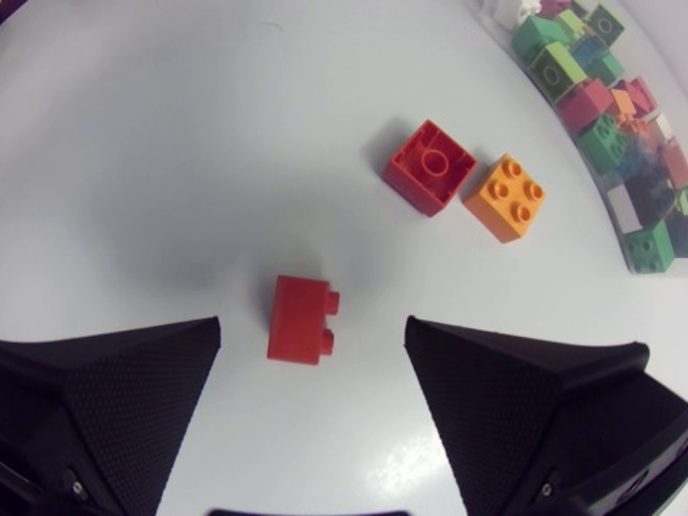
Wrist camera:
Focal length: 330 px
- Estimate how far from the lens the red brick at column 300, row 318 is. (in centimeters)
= 11.6
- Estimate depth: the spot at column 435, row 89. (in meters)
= 0.168
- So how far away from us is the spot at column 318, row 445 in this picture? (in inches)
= 5.4
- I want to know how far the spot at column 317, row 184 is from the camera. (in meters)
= 0.154
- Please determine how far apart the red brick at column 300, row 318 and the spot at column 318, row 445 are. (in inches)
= 2.8
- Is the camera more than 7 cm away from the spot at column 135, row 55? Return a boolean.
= True
